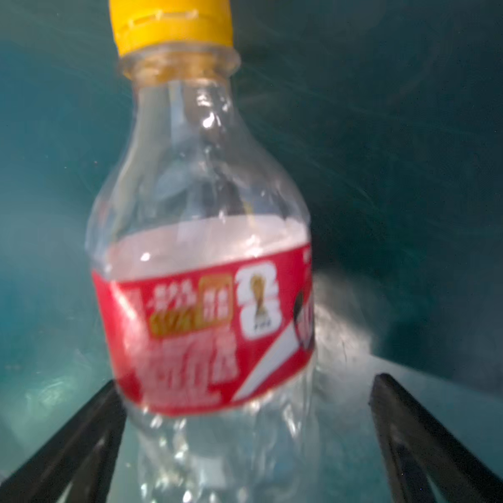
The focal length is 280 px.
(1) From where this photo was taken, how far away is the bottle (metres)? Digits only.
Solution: 0.06
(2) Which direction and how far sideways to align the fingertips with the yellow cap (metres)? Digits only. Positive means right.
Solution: -0.02
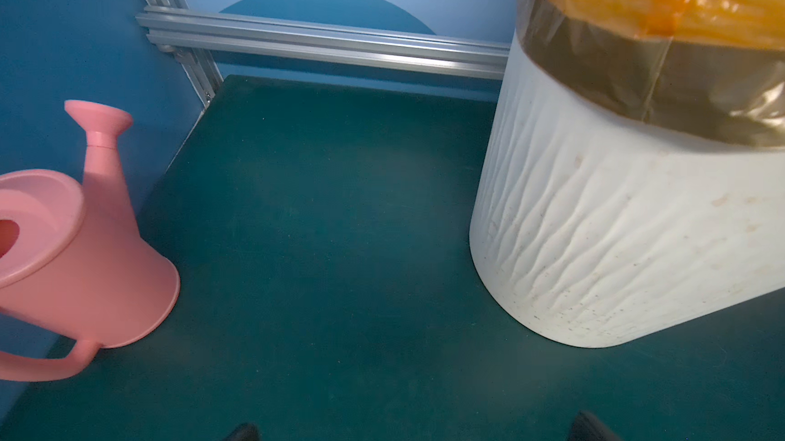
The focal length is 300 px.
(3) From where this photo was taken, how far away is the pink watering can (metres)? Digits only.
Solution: 0.21
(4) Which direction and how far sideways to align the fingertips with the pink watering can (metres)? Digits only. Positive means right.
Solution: -0.23
